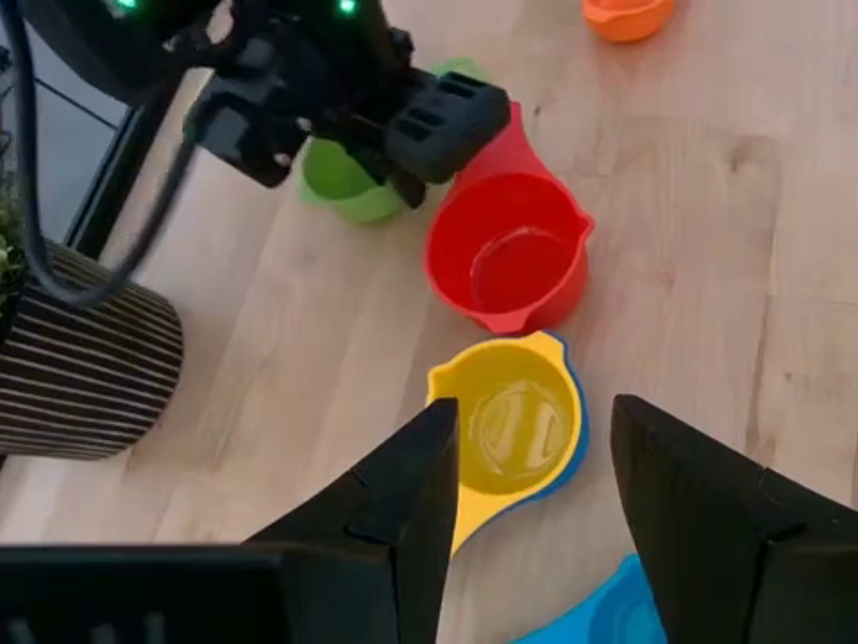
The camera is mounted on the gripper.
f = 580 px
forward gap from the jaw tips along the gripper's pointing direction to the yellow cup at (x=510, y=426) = 7.0 inches
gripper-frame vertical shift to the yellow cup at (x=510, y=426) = down: 3.9 inches
